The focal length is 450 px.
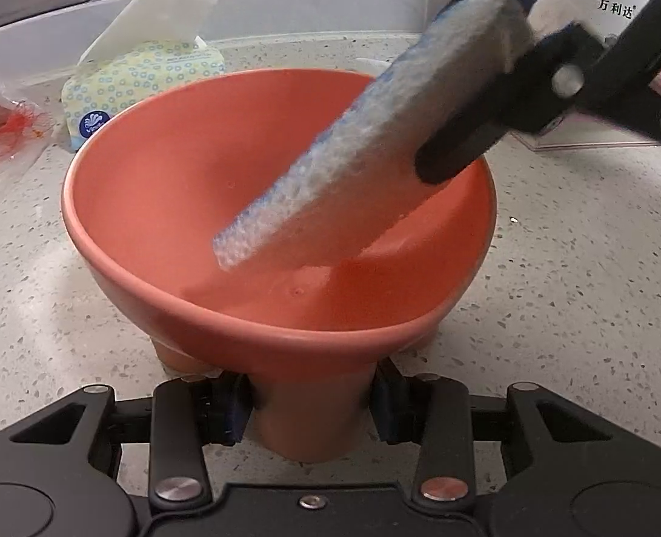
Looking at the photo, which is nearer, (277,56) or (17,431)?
(17,431)

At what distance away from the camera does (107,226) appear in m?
0.128

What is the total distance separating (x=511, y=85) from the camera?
0.316 ft

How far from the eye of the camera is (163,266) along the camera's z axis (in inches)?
5.94

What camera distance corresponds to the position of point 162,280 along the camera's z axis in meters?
0.148

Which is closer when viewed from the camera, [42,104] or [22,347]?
[22,347]

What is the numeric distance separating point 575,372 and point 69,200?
0.650 feet

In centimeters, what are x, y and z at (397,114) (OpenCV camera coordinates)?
(1.6, -3.6, 10.0)

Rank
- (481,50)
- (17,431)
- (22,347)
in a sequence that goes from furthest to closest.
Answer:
(22,347) → (481,50) → (17,431)

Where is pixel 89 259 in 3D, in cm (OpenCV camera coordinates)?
(-5.3, -0.2, 8.9)

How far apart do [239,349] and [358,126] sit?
0.058 metres

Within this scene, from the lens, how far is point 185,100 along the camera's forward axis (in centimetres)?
16.1

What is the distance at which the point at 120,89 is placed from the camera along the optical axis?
28.8 centimetres

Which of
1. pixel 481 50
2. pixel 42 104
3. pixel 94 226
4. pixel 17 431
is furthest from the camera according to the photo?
pixel 42 104

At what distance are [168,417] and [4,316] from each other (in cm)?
16.7

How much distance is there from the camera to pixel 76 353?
0.566 ft

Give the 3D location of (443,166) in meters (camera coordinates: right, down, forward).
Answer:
(0.030, -0.027, 0.115)

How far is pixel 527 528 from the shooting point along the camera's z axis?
0.167ft

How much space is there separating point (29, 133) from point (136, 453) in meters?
0.309

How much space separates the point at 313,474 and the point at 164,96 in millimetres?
146

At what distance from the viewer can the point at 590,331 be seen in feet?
0.627

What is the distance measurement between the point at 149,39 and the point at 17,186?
0.150 m

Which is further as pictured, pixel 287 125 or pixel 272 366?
pixel 287 125
